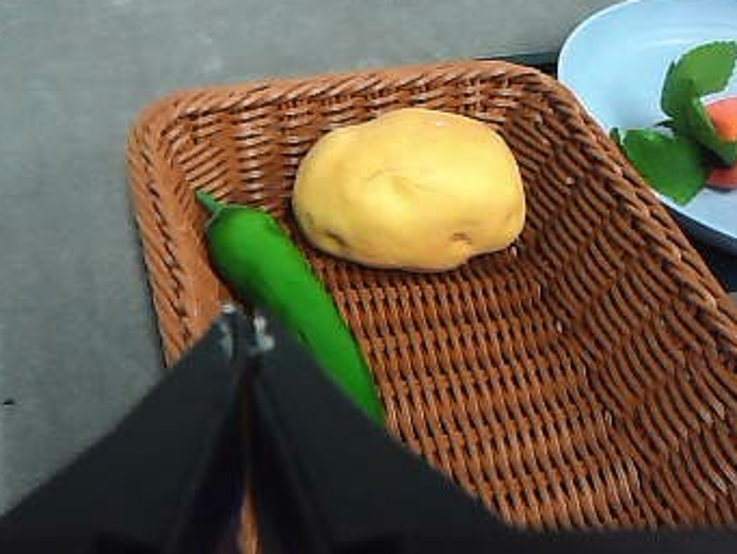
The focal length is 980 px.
Where, left or right, would the brown wicker basket at (578, 375) be in a top-bottom flipped copy of the picture?
right
If the yellow-brown potato at (413, 187) started tipping sideways toward the small green vegetable at (256, 256), which side of the yellow-brown potato at (413, 187), left or right as the camera sees it, would need a brace?
left
Does moving the yellow-brown potato at (413, 187) a short way to the left in the image take it farther from the small green vegetable at (256, 256)?
no
If the brown wicker basket at (578, 375) had to be moved to sit on the centre marker, should it go left or right?
left
